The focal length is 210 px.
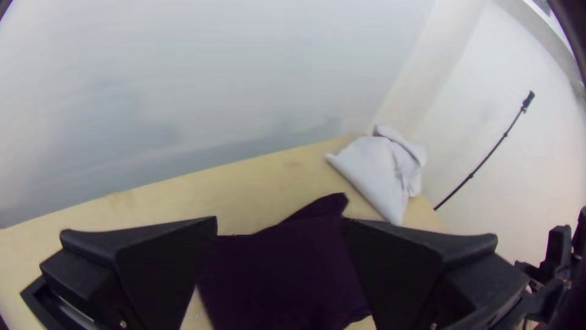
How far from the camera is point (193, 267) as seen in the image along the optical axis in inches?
3.12

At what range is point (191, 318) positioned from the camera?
7.08 inches

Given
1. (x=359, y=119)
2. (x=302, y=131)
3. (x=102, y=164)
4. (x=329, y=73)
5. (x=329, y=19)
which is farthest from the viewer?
(x=359, y=119)

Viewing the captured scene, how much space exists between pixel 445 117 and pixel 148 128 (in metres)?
1.779

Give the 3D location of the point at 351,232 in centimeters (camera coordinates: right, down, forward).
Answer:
(3.5, 3.0, 9.3)

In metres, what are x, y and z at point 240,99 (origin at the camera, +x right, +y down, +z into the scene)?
(-0.078, -0.147, 0.422)

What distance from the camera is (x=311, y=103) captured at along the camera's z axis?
55.8 centimetres

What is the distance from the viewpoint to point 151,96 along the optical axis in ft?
0.983

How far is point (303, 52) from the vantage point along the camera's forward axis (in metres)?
0.414

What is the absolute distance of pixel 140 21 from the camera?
0.648 feet

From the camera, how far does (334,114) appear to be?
0.662 metres

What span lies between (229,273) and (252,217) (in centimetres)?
9.0

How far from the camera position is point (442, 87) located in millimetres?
1151

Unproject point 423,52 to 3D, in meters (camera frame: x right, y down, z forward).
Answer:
(0.663, -0.528, 0.677)

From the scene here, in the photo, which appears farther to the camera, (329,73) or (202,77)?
(329,73)

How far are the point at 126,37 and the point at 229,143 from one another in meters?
0.339

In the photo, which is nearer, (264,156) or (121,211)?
(121,211)

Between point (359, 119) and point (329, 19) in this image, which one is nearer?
point (329, 19)

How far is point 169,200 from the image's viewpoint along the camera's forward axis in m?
0.274

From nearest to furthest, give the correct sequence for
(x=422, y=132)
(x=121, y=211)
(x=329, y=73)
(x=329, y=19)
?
(x=121, y=211)
(x=329, y=19)
(x=329, y=73)
(x=422, y=132)

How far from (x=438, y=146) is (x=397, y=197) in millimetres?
1392

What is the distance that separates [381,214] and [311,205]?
15.3 centimetres

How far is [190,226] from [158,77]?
1.037 feet
